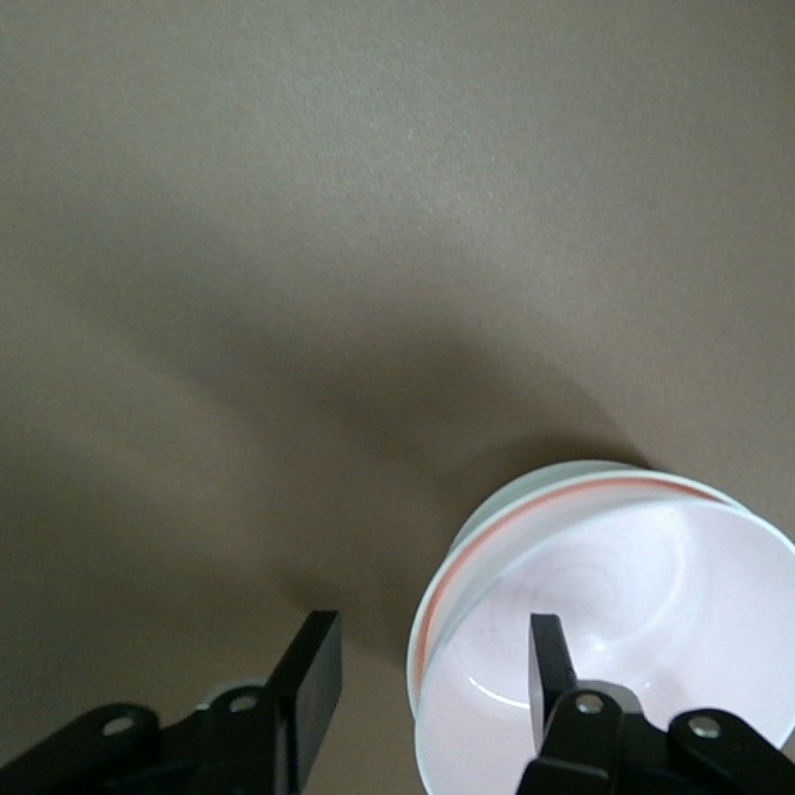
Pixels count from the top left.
| the bowl at (666, 595) left or right of hand | right |
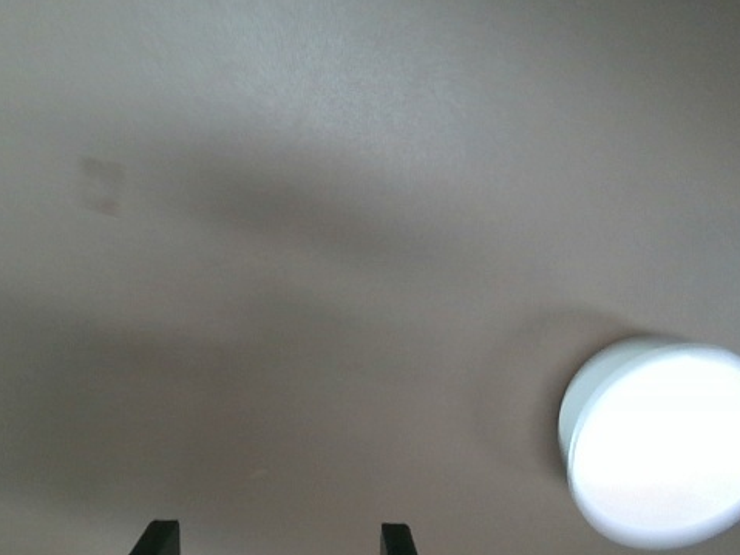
| the small stain at (99, 184) left or right of hand | left |
